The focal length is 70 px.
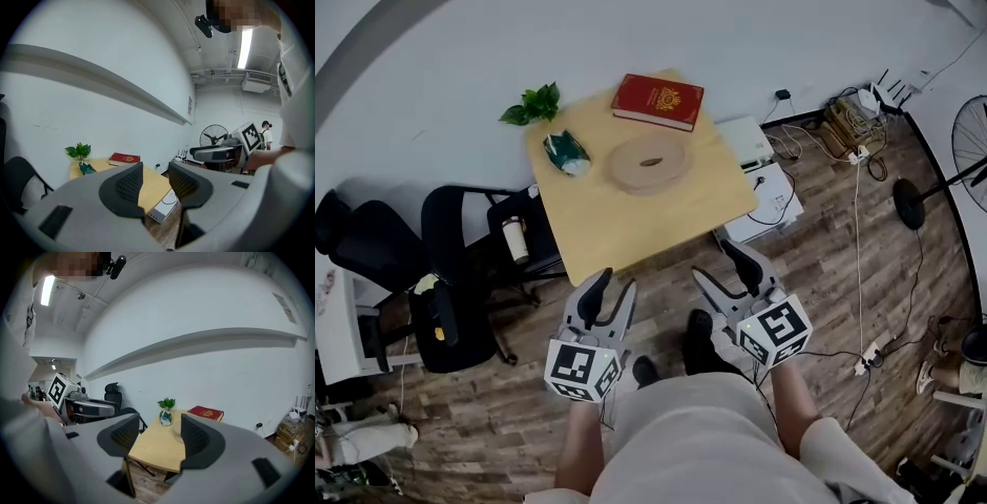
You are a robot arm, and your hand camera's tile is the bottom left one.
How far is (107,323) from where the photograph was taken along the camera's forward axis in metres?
1.113

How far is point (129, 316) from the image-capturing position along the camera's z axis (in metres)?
0.877

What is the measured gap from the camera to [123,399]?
1205 mm

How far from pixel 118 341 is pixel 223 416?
1682 millimetres

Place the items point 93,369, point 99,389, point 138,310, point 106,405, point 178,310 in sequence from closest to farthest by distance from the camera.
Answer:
point 106,405 → point 178,310 → point 138,310 → point 93,369 → point 99,389

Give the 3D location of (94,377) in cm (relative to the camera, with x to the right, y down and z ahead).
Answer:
(-179.8, -1.8, 168.4)

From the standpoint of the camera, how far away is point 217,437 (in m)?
0.038

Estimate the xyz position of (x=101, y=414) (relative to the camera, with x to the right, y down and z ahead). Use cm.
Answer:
(-13.2, 8.5, 13.6)

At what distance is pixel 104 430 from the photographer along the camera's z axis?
0.044m

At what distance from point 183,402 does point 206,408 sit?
26.1 cm

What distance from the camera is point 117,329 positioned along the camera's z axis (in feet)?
3.197

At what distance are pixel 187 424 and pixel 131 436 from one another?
68mm

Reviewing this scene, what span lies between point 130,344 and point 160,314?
0.504 metres

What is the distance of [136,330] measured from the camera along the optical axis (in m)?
0.822

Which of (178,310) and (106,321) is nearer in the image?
(178,310)

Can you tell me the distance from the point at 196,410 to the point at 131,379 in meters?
0.941

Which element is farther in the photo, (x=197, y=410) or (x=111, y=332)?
(x=111, y=332)

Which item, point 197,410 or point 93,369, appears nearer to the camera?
point 197,410

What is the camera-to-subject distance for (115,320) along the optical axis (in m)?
1.006

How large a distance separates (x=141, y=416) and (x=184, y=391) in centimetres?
76.3

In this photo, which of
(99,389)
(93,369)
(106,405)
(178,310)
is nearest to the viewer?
(106,405)

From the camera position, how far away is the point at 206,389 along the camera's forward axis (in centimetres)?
69.8

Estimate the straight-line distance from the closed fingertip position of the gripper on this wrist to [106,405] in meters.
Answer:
0.128

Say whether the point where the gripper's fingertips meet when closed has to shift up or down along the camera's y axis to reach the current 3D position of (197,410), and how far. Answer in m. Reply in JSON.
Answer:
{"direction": "down", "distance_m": 0.259}

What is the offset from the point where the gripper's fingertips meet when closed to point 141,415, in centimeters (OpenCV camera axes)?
(-26.3, 52.0, 95.3)

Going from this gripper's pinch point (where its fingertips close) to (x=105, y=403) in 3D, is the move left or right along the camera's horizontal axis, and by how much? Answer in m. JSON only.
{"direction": "left", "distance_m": 0.159}

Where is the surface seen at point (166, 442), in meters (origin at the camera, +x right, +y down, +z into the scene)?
(0.048, 0.414, 0.386)
